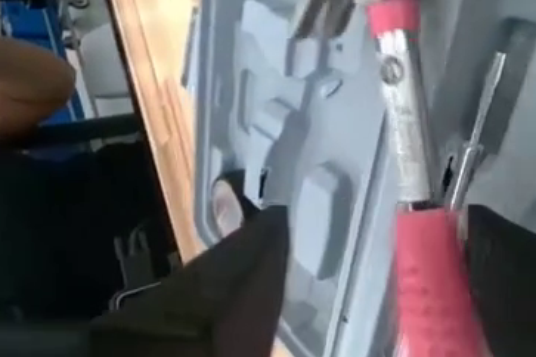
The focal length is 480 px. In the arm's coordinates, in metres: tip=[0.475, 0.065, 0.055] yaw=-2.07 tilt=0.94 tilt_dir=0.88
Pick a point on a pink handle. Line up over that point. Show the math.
Pink handle: at (423, 286)
Going straight down, the gripper lands at: (389, 218)
Error right in the image ≈ 0.013 m
Error up in the image ≈ -0.011 m
Image right, in the arm's axes = (cos(yaw), sin(yaw)) = (cos(-2.07), sin(-2.07)) = (-0.479, -0.878)
Image up, in the arm's axes = (-sin(yaw), cos(yaw)) = (0.878, -0.479)
Move = error right * image right + error up * image up = 0.013 * (-0.479, -0.878) + (-0.011) * (0.878, -0.479) = (-0.016, -0.006) m
New position = tip + move = (0.475, 0.065) + (-0.016, -0.006) = (0.459, 0.059) m
Length of the move = sqrt((-0.016)^2 + (-0.006)^2) = 0.017 m
Already lined up (within 0.02 m)? 0.017 < 0.02, so yes
